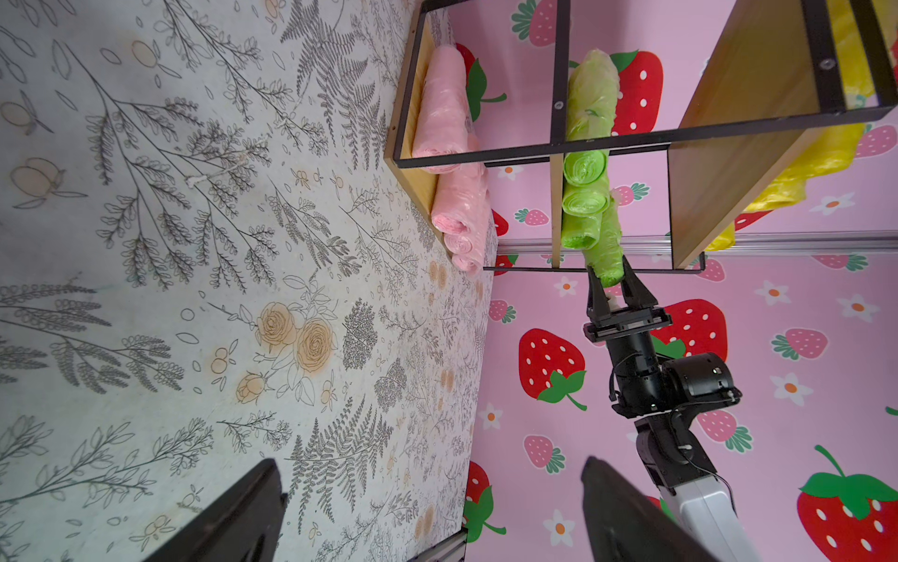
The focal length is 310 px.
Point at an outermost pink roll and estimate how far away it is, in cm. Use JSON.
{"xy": [441, 133], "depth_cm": 34.1}
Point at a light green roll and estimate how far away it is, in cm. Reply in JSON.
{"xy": [581, 229], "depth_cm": 41.8}
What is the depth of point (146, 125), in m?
0.140
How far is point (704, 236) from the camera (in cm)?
37.0
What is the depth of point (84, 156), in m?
0.123
